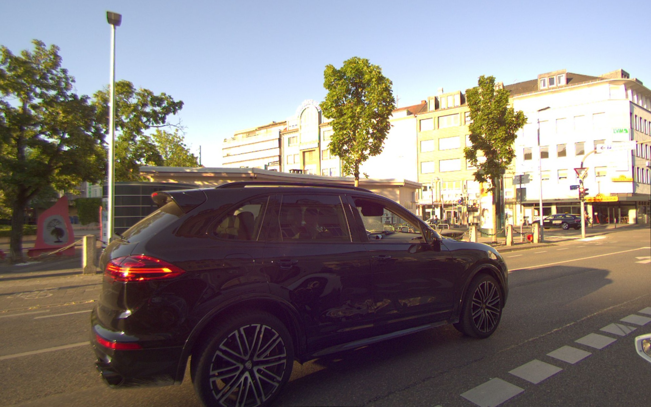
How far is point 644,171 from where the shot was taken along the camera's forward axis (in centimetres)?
4318

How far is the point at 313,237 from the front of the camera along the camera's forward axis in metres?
2.93

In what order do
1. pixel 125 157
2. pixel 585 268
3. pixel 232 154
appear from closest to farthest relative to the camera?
pixel 585 268, pixel 125 157, pixel 232 154

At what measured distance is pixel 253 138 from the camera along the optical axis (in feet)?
229

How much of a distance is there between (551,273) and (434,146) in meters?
44.7

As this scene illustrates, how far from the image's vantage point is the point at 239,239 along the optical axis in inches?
108

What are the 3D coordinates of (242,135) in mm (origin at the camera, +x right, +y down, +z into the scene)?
(-18395, -14543, 71718)

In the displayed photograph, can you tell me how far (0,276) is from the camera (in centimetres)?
839

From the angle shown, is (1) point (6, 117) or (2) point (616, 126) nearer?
(1) point (6, 117)

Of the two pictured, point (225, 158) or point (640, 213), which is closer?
point (640, 213)

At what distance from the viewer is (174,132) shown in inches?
1296

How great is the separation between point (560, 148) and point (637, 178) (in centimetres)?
910

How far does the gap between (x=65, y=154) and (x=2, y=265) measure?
471 cm

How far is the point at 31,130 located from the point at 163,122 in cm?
1048

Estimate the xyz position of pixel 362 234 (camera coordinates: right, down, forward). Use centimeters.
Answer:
(42, 33, 401)

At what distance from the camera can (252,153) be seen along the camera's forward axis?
69649 millimetres

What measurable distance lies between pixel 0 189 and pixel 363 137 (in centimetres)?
2730

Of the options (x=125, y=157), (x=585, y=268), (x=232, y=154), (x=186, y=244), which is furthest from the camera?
(x=232, y=154)

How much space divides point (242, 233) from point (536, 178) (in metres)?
48.6

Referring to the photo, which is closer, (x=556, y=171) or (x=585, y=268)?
(x=585, y=268)

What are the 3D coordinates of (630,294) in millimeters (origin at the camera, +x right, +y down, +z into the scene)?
(5369, 1503, 5927)

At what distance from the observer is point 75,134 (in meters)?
11.8

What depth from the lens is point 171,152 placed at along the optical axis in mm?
31604
